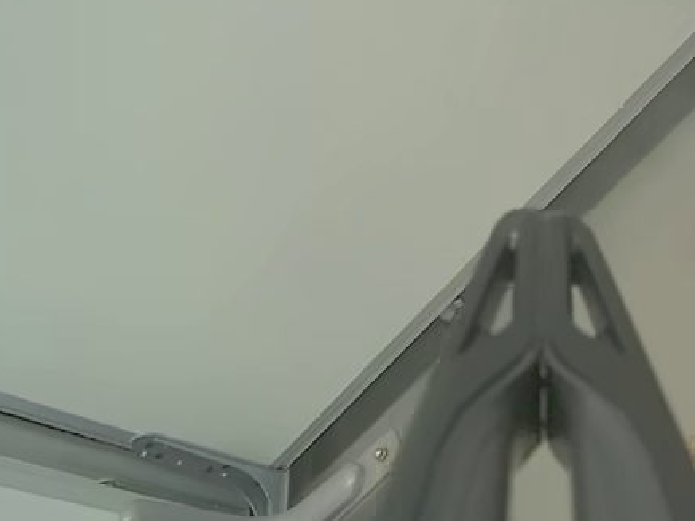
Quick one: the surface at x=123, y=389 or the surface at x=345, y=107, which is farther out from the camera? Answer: My answer is the surface at x=123, y=389.
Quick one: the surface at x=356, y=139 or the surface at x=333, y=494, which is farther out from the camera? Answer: My answer is the surface at x=333, y=494.
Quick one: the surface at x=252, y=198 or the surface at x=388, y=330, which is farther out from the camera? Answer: My answer is the surface at x=388, y=330.
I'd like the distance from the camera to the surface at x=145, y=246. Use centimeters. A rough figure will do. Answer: It's 79 cm away.
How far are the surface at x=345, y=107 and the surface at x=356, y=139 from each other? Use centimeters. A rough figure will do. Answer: Roughly 4 cm in a straight line.
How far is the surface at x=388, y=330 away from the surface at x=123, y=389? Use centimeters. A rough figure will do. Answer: Around 29 cm.
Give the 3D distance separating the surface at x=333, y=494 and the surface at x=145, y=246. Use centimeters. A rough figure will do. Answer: I'd say 31 cm.
